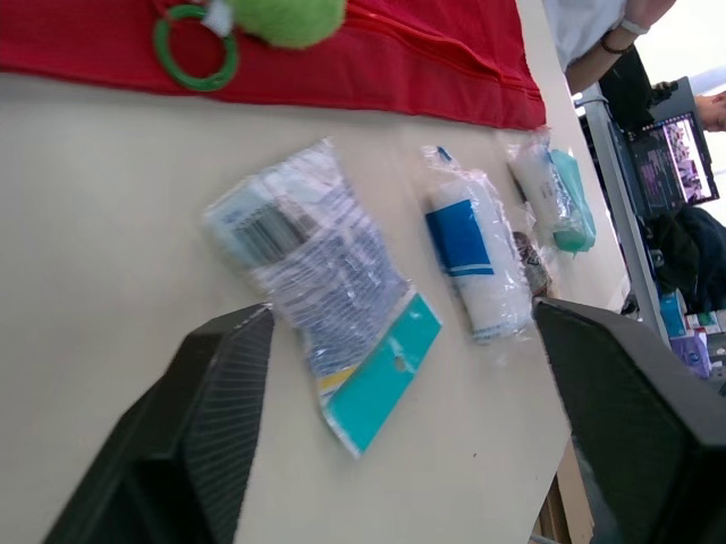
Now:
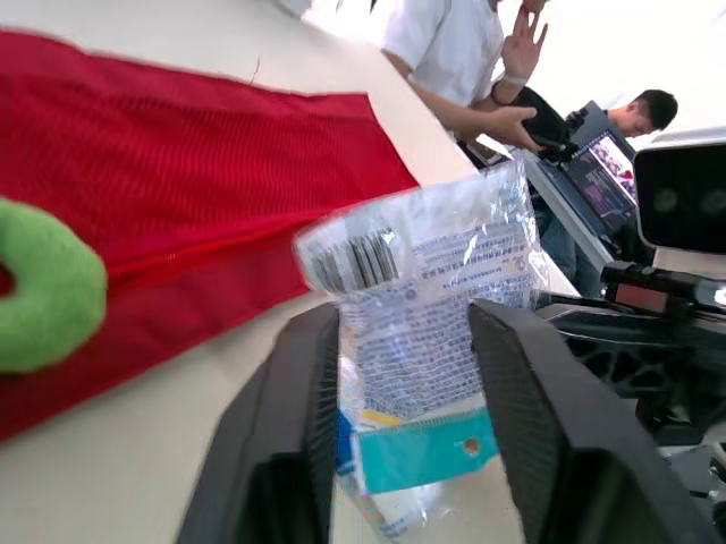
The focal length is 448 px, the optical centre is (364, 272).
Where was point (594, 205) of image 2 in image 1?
[644, 185]
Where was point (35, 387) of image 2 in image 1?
[269, 66]
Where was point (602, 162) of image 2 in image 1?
[671, 145]
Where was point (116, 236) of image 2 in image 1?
out of view
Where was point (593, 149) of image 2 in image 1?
[668, 127]
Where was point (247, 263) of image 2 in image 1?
[416, 61]
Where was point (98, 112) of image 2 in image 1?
out of view
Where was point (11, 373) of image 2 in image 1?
[258, 40]
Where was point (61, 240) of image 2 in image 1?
out of view
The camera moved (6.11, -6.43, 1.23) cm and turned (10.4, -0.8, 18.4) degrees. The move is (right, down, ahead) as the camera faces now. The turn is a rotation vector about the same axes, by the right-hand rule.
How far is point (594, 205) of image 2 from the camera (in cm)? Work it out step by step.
In image 1: (644, 185)
Lens distortion: small
Without the rotation = (644, 185) rotated by (-10.4, 0.8, -18.4) degrees = (615, 184)
Disparity in x = 615 - 594 = 21 px
Pixels from centre = 615 - 364 = 251 px
Depth = (focal length × move right - pixels from centre × move ahead) / disparity = (448 × 6.11 - 251 × 1.23) / 21 = (2737.28 - 308.73) / 21 = 2428.55 / 21 = 115.6 cm
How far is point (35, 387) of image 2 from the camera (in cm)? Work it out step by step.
In image 1: (269, 66)
Lens distortion: small
Without the rotation = (269, 66) rotated by (-10.4, 0.8, -18.4) degrees = (237, 193)
Disparity in x = 237 - 35 = 202 px
Pixels from centre = 237 - 364 = -127 px
Depth = (focal length × move right - pixels from centre × move ahead) / disparity = (448 × 6.11 - (-127) × 1.23) / 202 = (2737.28 - (-156.21)) / 202 = 2893.49 / 202 = 14.3 cm
